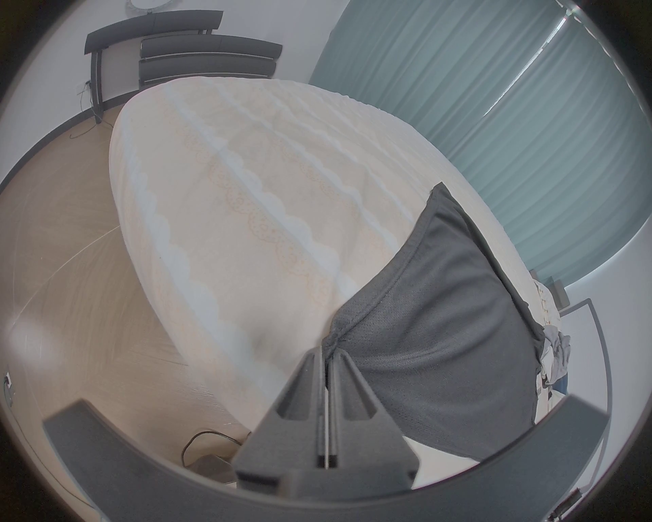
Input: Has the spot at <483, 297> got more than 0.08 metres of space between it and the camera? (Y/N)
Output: Y
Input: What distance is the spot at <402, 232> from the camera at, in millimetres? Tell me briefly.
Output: From the lens, the spot at <402, 232> is about 184 millimetres away.
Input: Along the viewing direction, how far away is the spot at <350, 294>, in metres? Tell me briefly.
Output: The distance from the camera to the spot at <350, 294> is 0.118 metres.
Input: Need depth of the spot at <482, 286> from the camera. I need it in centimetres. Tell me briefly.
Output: Along the camera's viewing axis, the spot at <482, 286> is 18.5 centimetres out.
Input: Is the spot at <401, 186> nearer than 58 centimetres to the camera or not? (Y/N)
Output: Y
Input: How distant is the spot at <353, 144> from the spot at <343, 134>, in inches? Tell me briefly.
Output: The distance from the spot at <343, 134> to the spot at <353, 144> is 1.7 inches.
